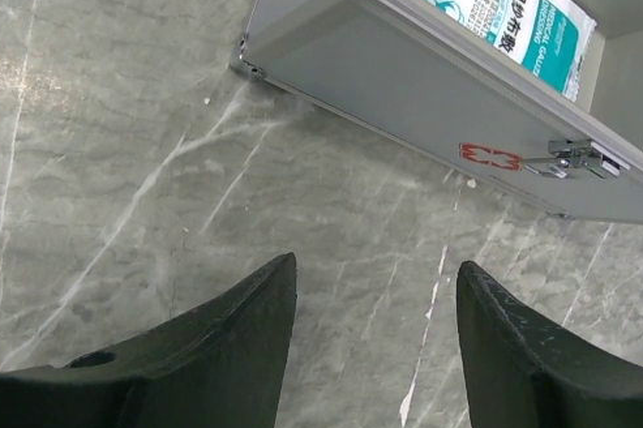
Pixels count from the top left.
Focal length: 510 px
- State the distance between the gripper fingertips and the kit near (411, 88). Measure in cm. Round it. Return JSON.
- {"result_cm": 8}
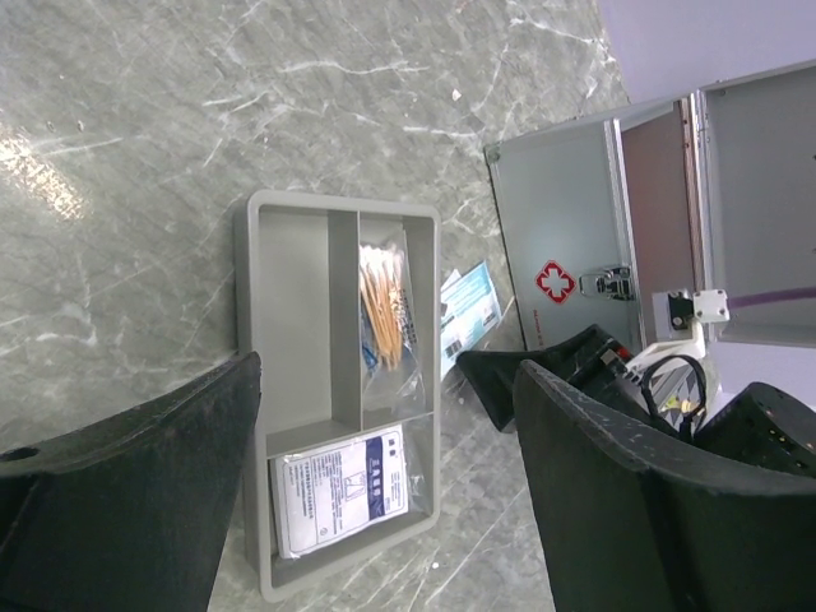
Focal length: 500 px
- State the distance between the gripper fingertips and the white printed packet near (344, 491). Measure in cm. Round it. Return JSON.
- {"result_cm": 21}
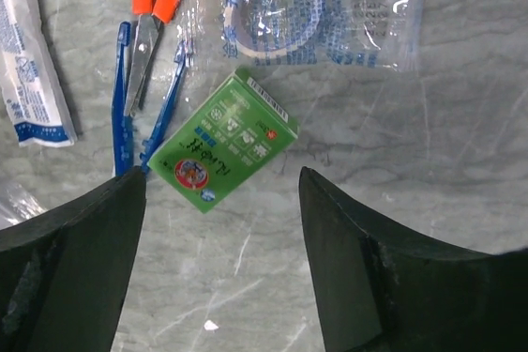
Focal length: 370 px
- State the distance between the gripper fingertips and the bagged tape roll near (322, 8). Measure in cm. Round it. Return JSON.
- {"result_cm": 7}
